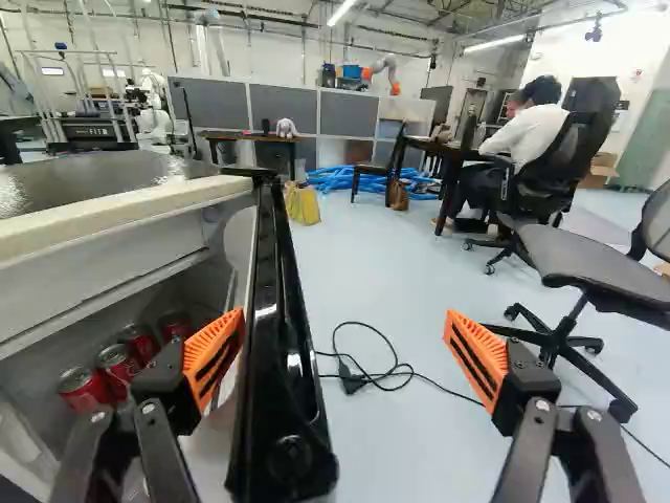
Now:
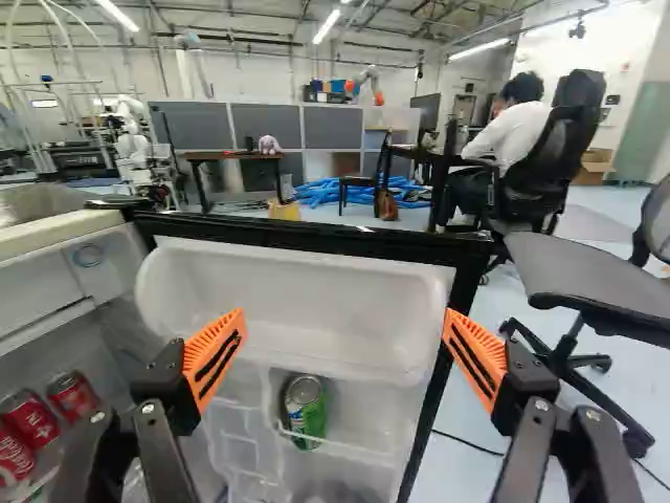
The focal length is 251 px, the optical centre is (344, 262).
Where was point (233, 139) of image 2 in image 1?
[250, 120]
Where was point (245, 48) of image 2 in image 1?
[258, 26]
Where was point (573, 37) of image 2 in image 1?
[589, 39]
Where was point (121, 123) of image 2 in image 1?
[146, 97]
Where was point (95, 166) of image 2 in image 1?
[106, 138]
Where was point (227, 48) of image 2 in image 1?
[240, 25]
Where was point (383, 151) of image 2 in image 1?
[399, 141]
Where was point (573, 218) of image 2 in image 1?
[575, 218]
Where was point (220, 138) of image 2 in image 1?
[237, 119]
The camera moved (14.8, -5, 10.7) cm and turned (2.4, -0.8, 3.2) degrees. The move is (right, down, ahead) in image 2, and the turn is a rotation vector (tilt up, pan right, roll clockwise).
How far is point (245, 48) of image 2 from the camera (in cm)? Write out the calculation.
In image 1: (258, 26)
Lens distortion: small
Without the rotation = (258, 26) rotated by (-2.4, 0.8, -3.2) degrees = (253, 51)
Parallax in x = 253 − 245 = 8 px, too small to triangulate
Depth by eye ≈ 614.2 cm
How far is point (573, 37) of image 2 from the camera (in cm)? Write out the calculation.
In image 1: (589, 39)
Lens distortion: too large to triangulate
Depth by eye ≈ 449.0 cm
